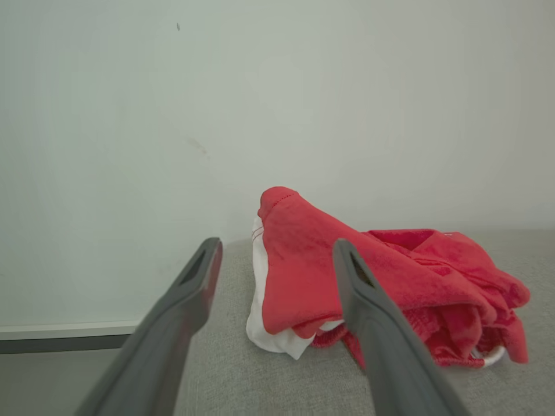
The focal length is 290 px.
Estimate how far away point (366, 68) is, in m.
0.447
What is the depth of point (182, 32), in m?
0.383
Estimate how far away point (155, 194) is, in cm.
47.5
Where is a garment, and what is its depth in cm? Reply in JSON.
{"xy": [457, 296], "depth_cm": 14.4}
